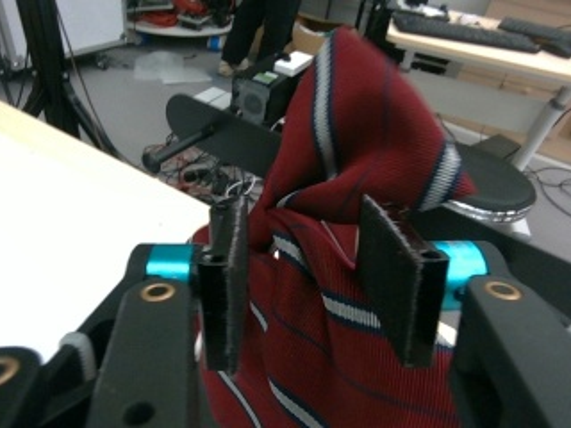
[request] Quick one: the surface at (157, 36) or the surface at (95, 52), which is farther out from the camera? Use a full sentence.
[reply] When the surface at (95, 52) and the surface at (157, 36) are compared by camera distance, the farther is the surface at (157, 36).
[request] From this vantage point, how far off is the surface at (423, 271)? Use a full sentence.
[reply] The camera sees the surface at (423, 271) at a depth of 7.1 centimeters.
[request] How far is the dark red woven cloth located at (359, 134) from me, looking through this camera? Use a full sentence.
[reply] Relative to the camera, the dark red woven cloth located at (359, 134) sits at a depth of 12.4 centimeters.
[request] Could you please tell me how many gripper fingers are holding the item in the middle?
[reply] Two gripper fingers.
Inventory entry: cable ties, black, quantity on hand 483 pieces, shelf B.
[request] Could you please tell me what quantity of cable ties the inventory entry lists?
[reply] The entry lists 483 pieces.
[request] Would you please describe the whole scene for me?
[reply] A black gripper with bright blue parts is pinching a dark red fabric with grey and navy stripes. Behind it is a cluttered workspace with a grey floor, tangled cables and assorted equipment. A pale table surface is on the left, and a desk with a keyboard stands at the upper right.
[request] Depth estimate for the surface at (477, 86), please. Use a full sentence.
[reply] From the viewpoint of this photo, the surface at (477, 86) is 157.6 centimeters away.
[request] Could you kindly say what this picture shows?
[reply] The picture shows a black gripper holding up a striped dark red cloth in a cluttered indoor workspace.
